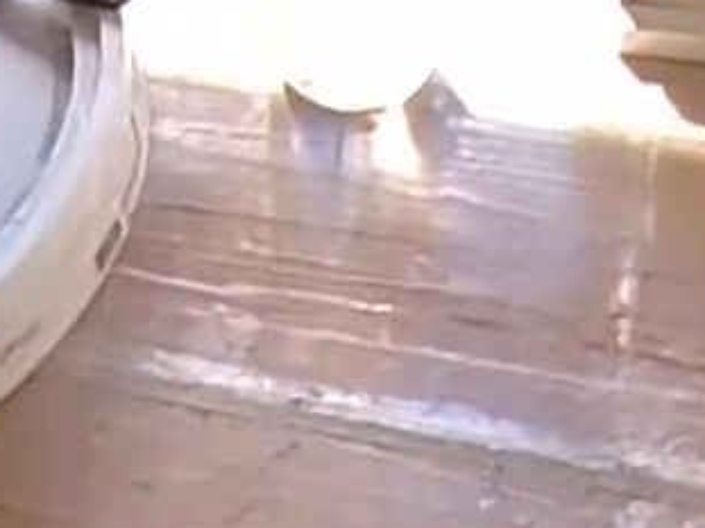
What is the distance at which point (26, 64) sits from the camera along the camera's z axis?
0.472 metres

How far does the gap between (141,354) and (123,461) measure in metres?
0.037

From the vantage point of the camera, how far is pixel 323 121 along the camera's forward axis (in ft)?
1.618

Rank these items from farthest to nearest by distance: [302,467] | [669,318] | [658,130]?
[658,130] > [669,318] > [302,467]

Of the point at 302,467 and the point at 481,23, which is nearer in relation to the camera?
the point at 302,467

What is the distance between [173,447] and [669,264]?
164 mm

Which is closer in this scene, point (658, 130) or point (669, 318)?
point (669, 318)

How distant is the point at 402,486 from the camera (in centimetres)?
40.3

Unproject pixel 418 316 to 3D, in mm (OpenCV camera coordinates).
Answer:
(19, 16, 445)

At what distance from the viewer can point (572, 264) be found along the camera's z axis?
1.507ft

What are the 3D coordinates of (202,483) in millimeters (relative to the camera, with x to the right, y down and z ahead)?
(-40, 59, 399)

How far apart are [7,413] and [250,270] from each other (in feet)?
0.282

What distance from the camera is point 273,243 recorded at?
0.459 metres

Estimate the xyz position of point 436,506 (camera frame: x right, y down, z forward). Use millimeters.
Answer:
(22, 65, 400)

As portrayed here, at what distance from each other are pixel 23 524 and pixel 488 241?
0.551ft

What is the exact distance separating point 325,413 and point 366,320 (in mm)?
37

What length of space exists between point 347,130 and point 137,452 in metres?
0.141

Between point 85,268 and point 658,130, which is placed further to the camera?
point 658,130

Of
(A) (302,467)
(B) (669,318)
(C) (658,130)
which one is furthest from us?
(C) (658,130)

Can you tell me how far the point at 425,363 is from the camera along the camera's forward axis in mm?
432

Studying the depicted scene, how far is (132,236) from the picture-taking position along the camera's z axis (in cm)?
45.4

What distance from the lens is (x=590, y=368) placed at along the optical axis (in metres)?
0.435

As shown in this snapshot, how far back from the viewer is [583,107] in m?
0.501
